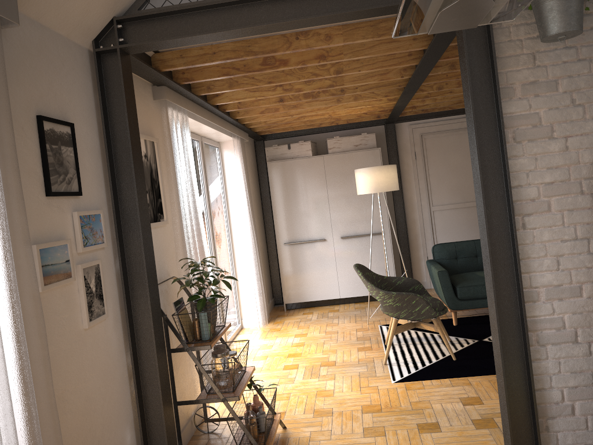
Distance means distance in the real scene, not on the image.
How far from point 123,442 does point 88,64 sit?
1888mm

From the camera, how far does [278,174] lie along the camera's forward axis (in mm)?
6803

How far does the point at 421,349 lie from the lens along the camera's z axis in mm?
4607

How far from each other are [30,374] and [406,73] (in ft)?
11.6

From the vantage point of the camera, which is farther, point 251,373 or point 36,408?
point 251,373

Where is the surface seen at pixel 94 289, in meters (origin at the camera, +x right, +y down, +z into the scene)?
(-0.93, 0.41, 2.37)

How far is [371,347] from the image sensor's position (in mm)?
4850

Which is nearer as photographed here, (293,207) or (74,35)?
(74,35)

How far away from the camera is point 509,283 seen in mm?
2477

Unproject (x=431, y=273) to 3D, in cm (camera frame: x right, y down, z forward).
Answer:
(149, 80, 565)

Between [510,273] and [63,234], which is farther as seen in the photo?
[510,273]

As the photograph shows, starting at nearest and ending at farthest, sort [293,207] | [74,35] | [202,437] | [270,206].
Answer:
[74,35]
[202,437]
[293,207]
[270,206]

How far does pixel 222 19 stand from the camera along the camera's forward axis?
2.59 metres

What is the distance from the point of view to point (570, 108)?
97.3 inches

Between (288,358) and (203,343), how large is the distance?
2.04 m

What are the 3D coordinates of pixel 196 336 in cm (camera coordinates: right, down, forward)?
(-59, 80, 302)

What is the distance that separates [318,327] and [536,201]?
12.3 ft

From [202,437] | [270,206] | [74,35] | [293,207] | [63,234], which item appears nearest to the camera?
[63,234]

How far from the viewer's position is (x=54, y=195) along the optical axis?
213cm

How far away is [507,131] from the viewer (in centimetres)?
251

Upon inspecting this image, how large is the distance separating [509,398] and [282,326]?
379 centimetres

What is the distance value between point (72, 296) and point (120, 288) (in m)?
0.46

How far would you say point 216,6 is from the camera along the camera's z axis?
101 inches
